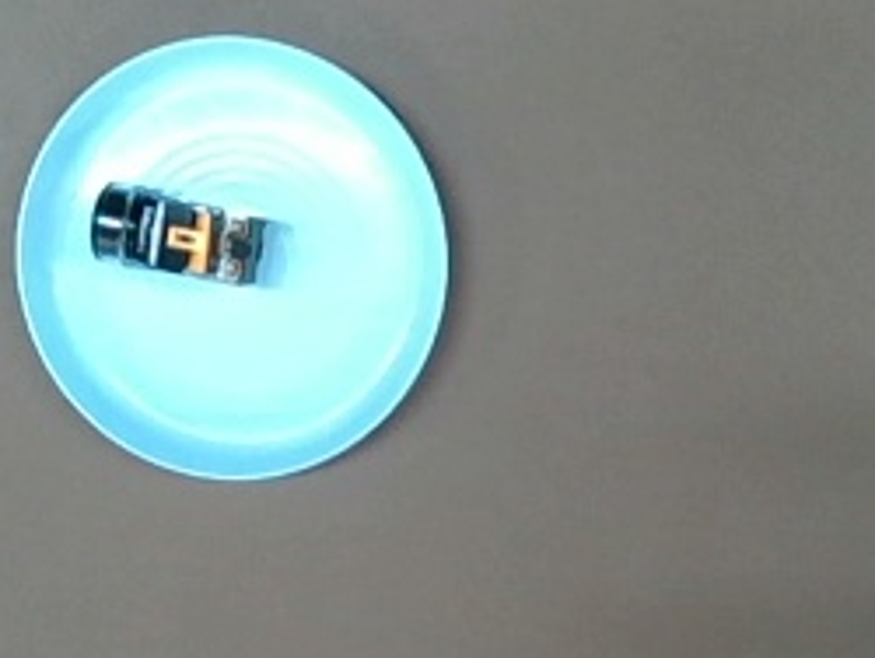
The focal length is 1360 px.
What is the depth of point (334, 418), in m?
0.590
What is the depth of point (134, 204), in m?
0.563
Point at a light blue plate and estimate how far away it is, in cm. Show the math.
Position in the image: (229, 383)
Edge pixels: (232, 36), (232, 477)
Size in the image = 477 - 36 = 441 px
True size: about 18.4 cm
Depth = focal length * true size / size in the image = 1360 * 18.4 / 441 = 56.7 cm
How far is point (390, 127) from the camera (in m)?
0.558
